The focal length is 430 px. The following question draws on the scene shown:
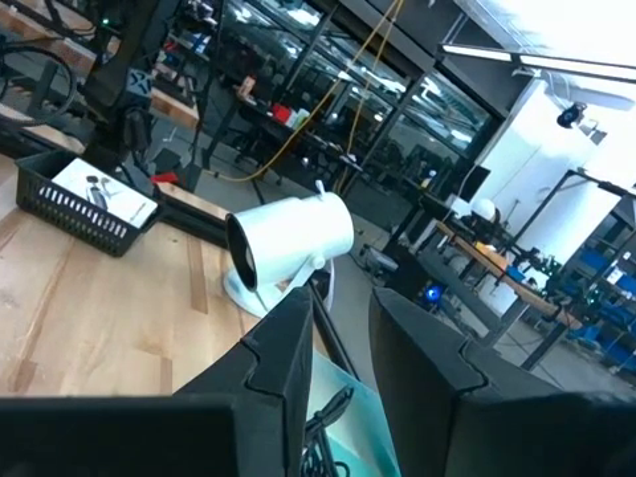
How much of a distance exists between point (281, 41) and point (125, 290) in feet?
12.634

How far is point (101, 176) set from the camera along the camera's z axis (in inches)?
20.96

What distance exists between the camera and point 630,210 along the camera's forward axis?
13.118ft

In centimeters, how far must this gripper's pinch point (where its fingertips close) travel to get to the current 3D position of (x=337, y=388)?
35.7

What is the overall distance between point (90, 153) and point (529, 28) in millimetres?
4358

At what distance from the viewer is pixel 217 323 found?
1.667 ft

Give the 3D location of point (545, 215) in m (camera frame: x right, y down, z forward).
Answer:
(2.011, -0.206, 3.846)

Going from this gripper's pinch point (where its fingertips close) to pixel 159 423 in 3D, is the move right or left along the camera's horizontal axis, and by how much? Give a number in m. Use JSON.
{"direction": "left", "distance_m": 0.021}

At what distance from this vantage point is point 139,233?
1.617ft

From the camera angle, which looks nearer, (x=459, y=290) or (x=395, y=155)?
(x=459, y=290)

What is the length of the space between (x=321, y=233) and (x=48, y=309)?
31.7 centimetres

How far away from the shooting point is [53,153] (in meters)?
0.532

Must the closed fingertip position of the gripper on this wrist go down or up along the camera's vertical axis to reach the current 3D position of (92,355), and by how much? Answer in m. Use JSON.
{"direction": "down", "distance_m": 0.081}

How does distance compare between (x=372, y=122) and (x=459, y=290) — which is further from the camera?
(x=372, y=122)

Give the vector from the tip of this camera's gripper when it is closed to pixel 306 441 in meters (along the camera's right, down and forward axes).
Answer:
(-0.018, 0.159, 0.266)

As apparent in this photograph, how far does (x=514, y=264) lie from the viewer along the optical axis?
10.825 ft

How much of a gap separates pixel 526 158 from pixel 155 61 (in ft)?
14.817

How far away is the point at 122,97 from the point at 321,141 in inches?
143.71

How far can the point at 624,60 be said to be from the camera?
3.243 meters

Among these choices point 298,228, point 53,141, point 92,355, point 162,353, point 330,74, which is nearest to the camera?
point 92,355

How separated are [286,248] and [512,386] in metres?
0.486

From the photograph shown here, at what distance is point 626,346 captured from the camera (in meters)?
4.186

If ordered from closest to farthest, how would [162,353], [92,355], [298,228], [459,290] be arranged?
[92,355] < [162,353] < [298,228] < [459,290]

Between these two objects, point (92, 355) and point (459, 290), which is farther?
point (459, 290)

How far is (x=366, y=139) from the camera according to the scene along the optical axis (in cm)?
433.1

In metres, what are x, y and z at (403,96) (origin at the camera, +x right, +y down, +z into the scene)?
(0.842, -1.408, 4.273)

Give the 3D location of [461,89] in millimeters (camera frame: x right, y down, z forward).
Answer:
(1455, -1512, 4385)
